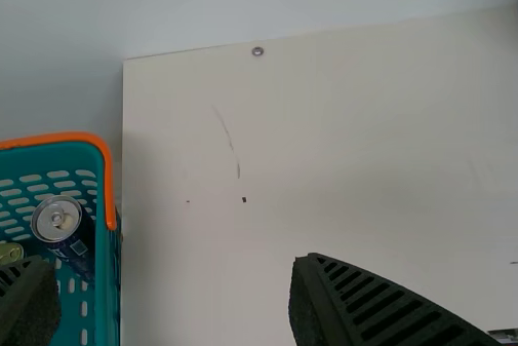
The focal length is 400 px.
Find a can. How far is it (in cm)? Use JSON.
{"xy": [61, 225], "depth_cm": 40.6}
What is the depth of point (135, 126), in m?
0.463
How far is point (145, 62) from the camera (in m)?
0.503
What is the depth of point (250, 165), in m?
0.425
